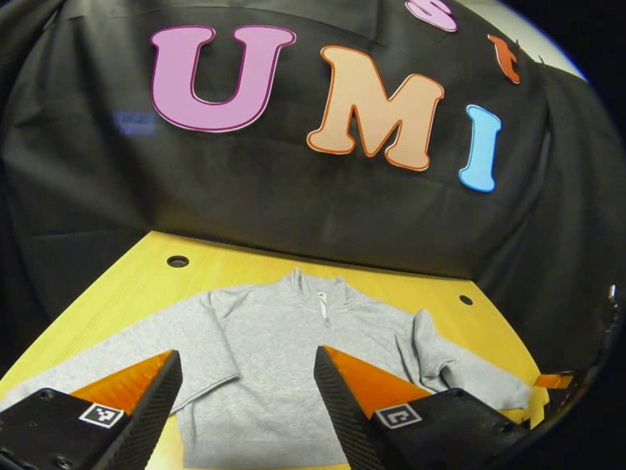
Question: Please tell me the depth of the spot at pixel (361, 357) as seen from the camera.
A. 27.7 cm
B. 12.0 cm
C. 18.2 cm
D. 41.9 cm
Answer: D. 41.9 cm

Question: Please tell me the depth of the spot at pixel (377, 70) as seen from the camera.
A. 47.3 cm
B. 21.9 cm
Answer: A. 47.3 cm

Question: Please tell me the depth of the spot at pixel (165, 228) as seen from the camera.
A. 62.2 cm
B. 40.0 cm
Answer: A. 62.2 cm

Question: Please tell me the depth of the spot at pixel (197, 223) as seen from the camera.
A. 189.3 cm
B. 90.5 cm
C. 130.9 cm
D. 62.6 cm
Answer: D. 62.6 cm

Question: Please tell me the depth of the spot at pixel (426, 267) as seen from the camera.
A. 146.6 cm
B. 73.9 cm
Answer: B. 73.9 cm

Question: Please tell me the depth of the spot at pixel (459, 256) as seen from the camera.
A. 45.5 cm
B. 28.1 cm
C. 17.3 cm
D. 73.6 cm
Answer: D. 73.6 cm

